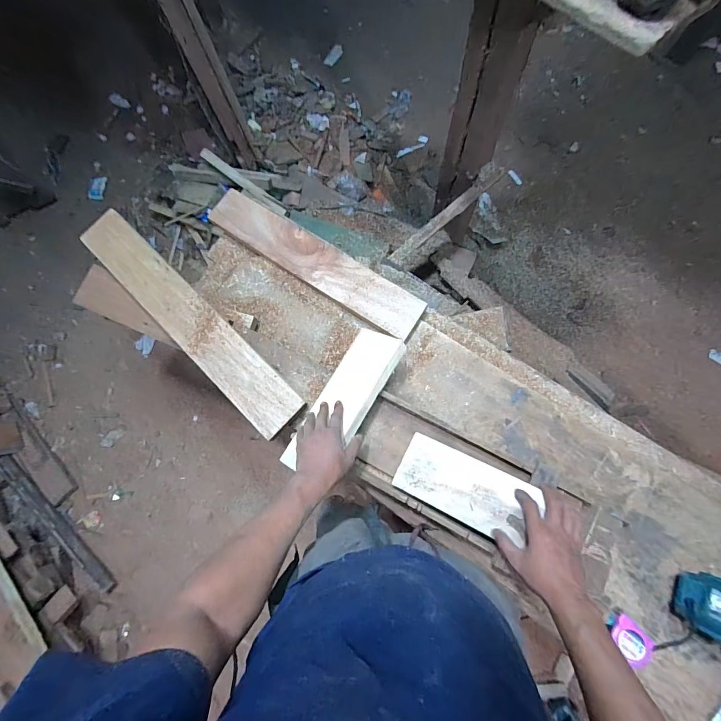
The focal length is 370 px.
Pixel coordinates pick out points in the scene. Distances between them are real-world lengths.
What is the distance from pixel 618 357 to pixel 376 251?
119.8cm

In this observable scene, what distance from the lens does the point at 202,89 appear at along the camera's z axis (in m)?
1.212

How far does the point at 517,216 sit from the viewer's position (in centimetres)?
177.2

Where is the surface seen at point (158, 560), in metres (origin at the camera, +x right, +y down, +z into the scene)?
(-0.754, 0.746, 1.386)

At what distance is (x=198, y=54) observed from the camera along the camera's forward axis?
3.696ft

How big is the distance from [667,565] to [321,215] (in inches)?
54.93

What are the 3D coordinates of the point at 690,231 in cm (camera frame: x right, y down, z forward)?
(149.5, -58.2, 168.1)

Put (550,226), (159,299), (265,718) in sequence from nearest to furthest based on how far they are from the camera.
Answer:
(265,718) < (159,299) < (550,226)

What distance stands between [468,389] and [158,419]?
1.305m

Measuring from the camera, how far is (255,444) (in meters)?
1.427

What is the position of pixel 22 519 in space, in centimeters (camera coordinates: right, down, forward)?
(-130.4, 61.2, 143.2)

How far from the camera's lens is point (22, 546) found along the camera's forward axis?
1249 mm

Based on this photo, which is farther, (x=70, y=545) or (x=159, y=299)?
(x=70, y=545)

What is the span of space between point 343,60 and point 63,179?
159.2 cm

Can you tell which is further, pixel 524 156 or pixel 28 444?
pixel 524 156

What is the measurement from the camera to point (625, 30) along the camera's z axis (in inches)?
16.64

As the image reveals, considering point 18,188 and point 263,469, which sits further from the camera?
point 18,188

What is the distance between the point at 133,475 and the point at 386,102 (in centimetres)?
211.6

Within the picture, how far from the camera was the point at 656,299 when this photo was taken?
1.638m

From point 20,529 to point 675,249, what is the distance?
2.827 metres

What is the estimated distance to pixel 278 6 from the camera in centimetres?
200.6

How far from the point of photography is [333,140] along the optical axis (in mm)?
1768

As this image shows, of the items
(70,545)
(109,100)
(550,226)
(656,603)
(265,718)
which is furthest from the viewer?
(109,100)
